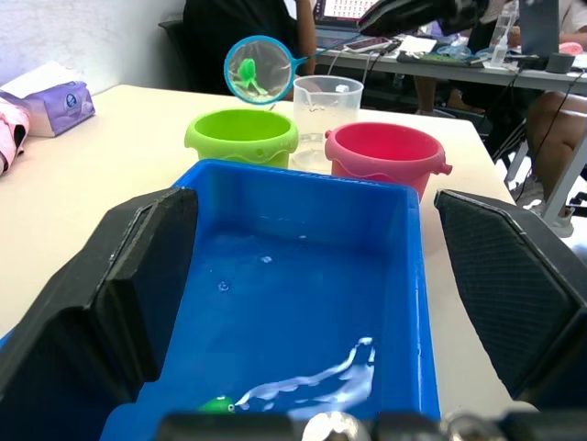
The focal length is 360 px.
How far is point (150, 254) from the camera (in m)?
0.064
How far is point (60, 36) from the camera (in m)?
0.678
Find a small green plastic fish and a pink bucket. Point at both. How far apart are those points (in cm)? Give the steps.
Small green plastic fish: pixel (221, 404), depth ≈ 20.1 cm
Pink bucket: pixel (382, 152), depth ≈ 39.9 cm
Offset in the image plane ≈ 22.7 cm
Depth offset = 39.9 - 20.1 = 19.8 cm
Distance = sqrt(offset in the image plane^2 + depth offset^2) = sqrt(22.7^2 + 19.8^2) = 30.1 cm
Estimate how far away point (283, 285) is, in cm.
28.4
